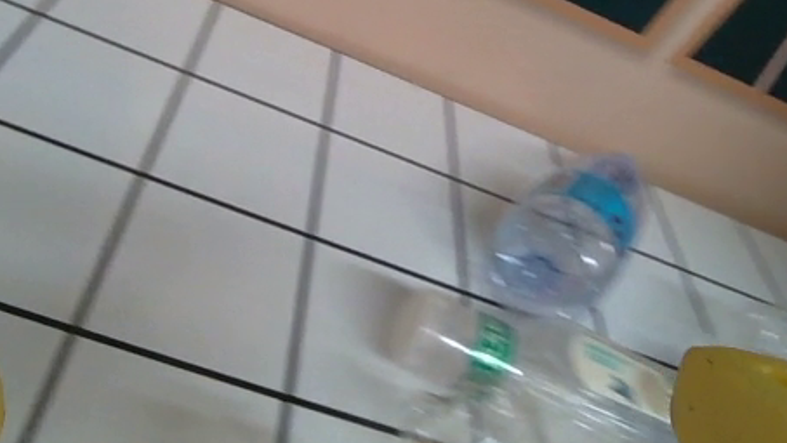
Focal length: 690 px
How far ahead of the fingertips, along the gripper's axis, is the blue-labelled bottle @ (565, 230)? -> approx. 24.3 centimeters
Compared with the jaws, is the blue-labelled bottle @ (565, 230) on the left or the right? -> right
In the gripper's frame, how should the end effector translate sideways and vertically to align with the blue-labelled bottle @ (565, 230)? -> 12.8 centimeters to the right, 14.4 centimeters down
